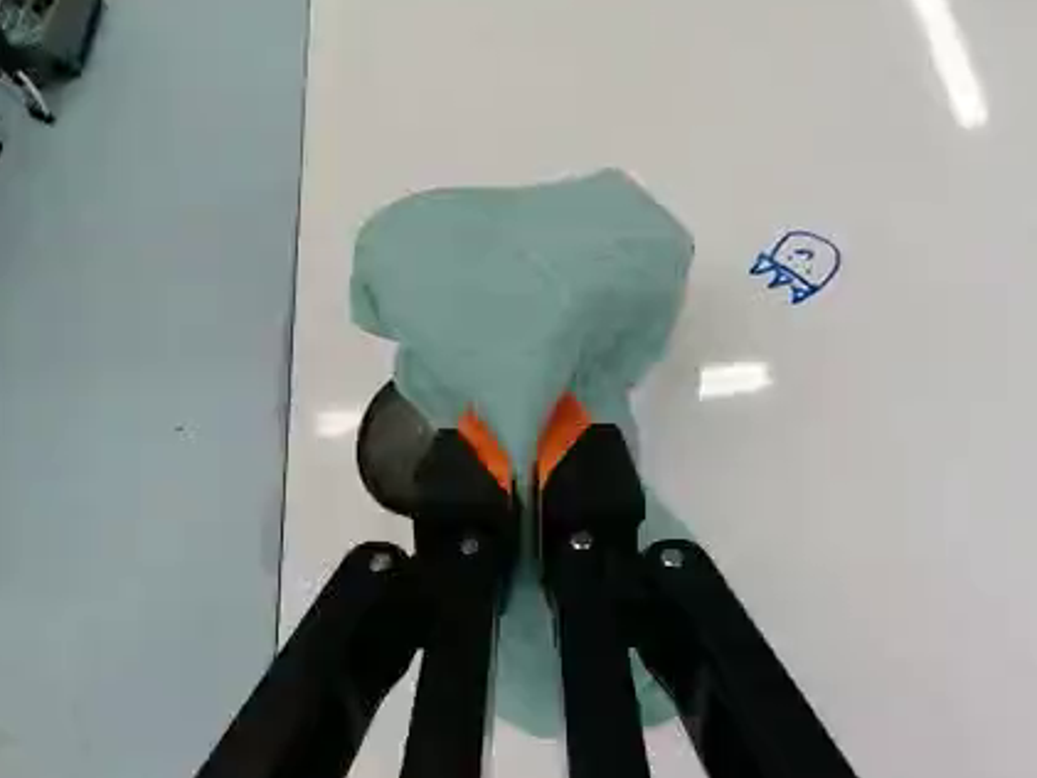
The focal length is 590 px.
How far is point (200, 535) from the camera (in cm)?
124.8
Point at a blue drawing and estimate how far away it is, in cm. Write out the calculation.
Location: (799, 267)
Opposite edges: (774, 242), (827, 287)
Apparent size = sqrt((827 - 774)^2 + (287 - 242)^2) = 70 px
Real size: about 3.7 cm
Distance = focal length * real size / apparent size = 590 * 3.7 / 70 = 31.2 cm
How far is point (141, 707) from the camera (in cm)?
115.3
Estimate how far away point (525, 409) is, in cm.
15.1
